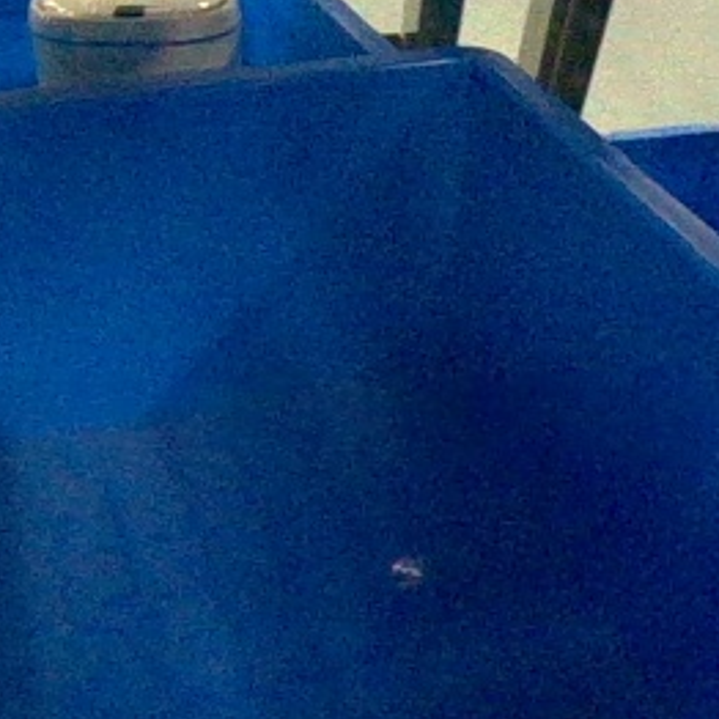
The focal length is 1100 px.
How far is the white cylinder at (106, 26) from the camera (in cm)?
70.0
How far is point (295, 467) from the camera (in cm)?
54.5
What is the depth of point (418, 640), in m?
0.463
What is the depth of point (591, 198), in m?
0.424
